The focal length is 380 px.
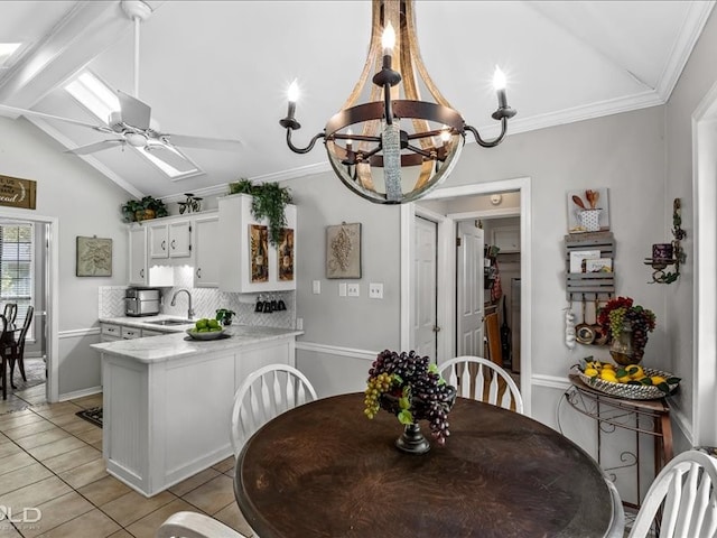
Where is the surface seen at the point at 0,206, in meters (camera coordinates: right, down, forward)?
(-3.69, -0.64, 3.90)

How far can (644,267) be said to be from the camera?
222 cm

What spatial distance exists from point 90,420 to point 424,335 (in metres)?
3.44

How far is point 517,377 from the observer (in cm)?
522

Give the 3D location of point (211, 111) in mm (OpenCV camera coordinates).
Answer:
(-1295, -1384, 3328)

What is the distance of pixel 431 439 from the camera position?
1.44m

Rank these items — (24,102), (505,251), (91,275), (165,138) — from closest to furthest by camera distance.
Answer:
(165,138) → (24,102) → (91,275) → (505,251)

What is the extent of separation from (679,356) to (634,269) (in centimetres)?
55

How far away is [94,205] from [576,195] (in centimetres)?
522

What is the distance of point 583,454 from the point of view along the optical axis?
1.31 metres

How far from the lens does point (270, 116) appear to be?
127 inches

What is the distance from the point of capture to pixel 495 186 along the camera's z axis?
271 cm

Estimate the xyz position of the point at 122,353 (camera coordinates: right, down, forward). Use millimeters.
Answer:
(-1594, 572, 2559)

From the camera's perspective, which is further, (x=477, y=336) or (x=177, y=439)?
(x=477, y=336)

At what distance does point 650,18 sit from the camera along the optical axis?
5.42ft

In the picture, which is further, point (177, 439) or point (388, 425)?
point (177, 439)

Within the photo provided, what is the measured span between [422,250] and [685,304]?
6.98 ft

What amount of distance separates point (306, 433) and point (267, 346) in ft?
6.69

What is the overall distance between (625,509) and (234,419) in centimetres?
236

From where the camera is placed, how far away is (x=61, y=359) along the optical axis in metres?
4.41

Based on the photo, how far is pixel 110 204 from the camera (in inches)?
192

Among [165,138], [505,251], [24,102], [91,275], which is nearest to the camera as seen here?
[165,138]

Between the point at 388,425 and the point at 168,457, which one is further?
the point at 168,457
